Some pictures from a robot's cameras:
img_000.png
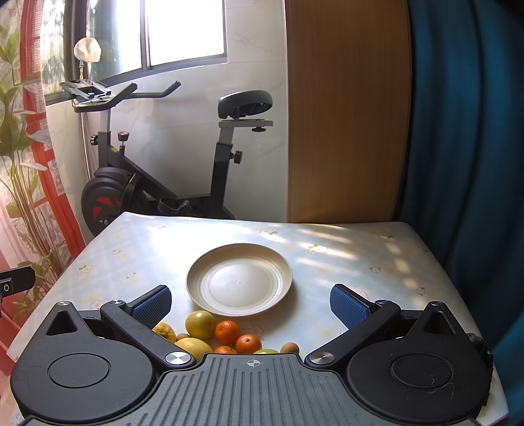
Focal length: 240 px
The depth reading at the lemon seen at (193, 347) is 29 centimetres.
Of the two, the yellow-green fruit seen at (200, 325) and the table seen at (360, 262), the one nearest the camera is the yellow-green fruit.
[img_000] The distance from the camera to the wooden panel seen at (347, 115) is 50 centimetres.
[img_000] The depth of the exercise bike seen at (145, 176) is 100 centimetres.
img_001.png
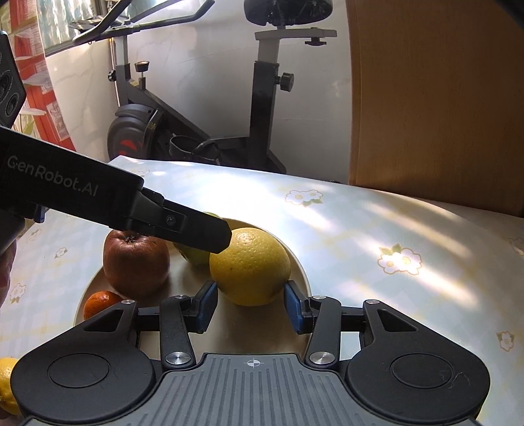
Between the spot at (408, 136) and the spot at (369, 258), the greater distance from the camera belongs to the spot at (408, 136).
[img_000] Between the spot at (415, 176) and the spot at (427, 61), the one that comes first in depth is the spot at (427, 61).
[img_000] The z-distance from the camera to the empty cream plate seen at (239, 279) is 47 centimetres.
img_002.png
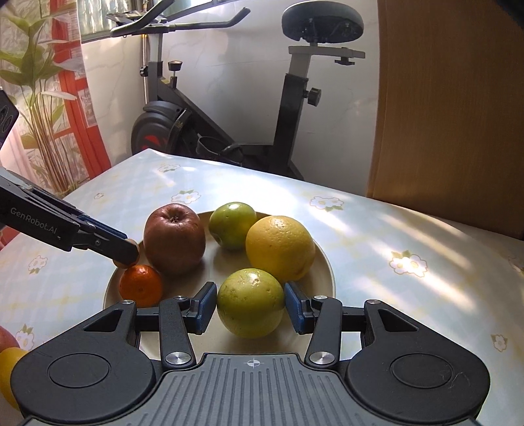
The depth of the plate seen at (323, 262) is 19 centimetres.
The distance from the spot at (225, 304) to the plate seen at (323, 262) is 10 centimetres.
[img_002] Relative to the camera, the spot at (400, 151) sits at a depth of 28 centimetres.
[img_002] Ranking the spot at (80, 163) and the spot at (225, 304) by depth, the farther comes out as the spot at (80, 163).
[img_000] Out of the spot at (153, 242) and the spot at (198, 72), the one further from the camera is the spot at (198, 72).
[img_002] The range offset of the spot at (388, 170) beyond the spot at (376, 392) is 27 centimetres.
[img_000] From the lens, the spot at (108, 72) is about 111 centimetres away.
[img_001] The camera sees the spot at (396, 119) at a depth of 24 centimetres.
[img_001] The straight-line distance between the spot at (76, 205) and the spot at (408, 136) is 33 centimetres.
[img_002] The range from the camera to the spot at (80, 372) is 4 centimetres.
